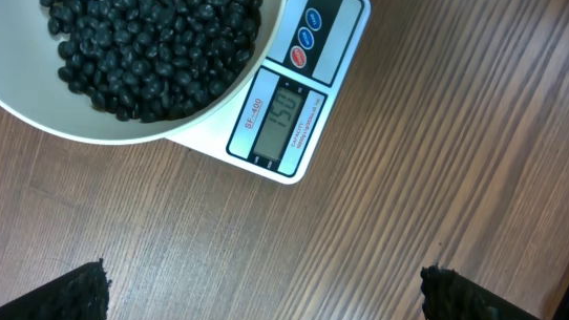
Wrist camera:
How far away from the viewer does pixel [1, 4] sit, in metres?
About 0.184 m.

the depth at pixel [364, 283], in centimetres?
About 29.0 cm.

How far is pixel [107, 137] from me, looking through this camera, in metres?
About 0.163 m.

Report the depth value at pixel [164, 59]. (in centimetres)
About 20.0 cm.

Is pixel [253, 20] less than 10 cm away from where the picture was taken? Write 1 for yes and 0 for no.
0

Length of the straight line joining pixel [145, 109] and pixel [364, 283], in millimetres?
About 222 mm.

